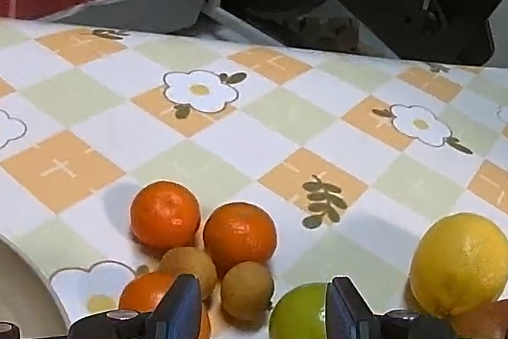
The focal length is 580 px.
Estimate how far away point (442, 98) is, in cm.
51.3
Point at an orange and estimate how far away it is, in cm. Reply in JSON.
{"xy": [163, 208], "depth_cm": 29.4}
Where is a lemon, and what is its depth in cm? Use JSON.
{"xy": [462, 259], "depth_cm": 28.3}
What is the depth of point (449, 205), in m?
0.391
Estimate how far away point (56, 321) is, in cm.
22.7
